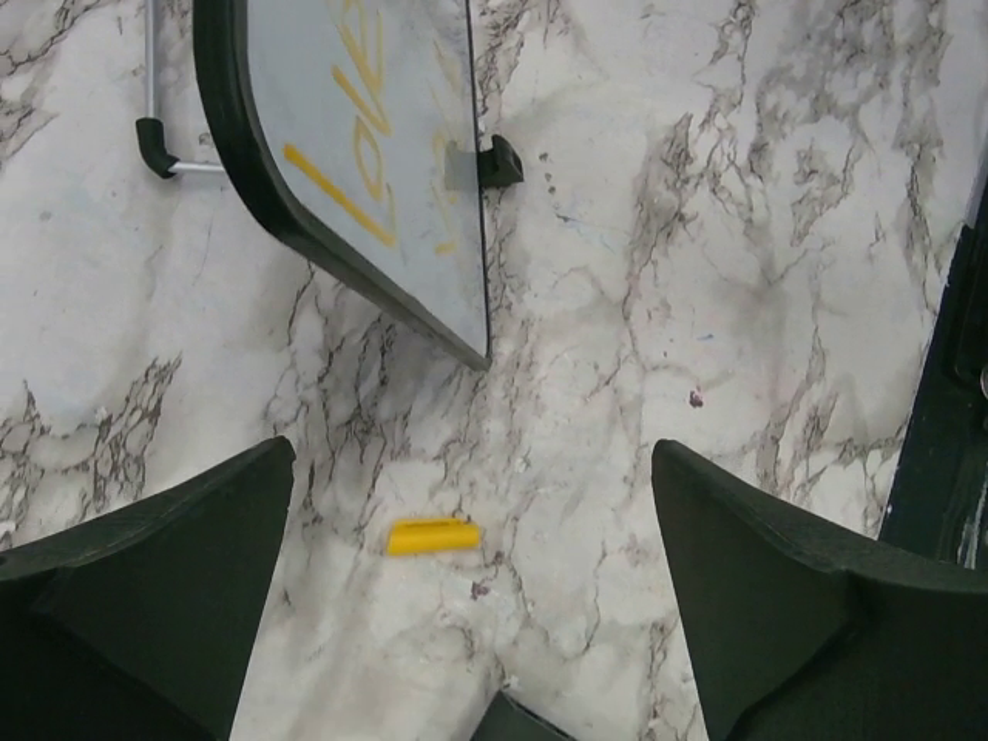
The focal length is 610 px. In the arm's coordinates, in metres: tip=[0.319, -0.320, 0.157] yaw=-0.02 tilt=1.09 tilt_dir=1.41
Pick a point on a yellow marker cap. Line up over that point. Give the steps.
Yellow marker cap: pixel (434, 536)
Where the gripper would land: (407, 477)
Gap right in the picture ≈ 0.012 m
Gap up in the picture ≈ -0.026 m
Picture right, in the arm's axes = (cos(yaw), sin(yaw)) = (cos(-0.02), sin(-0.02)) = (1.000, -0.020)
Picture up, in the arm's axes = (-sin(yaw), cos(yaw)) = (0.020, 1.000)
Move = gap right × picture right + gap up × picture up = 0.012 × (1.000, -0.020) + (-0.026) × (0.020, 1.000) = (0.011, -0.026) m
Target = tip + move = (0.319, -0.320) + (0.011, -0.026) = (0.330, -0.346) m
Length of the move = √(0.011² + (-0.026)²) = 0.028 m
Already lined up (within 0.02 m)? 0.028 ≥ 0.02, so no
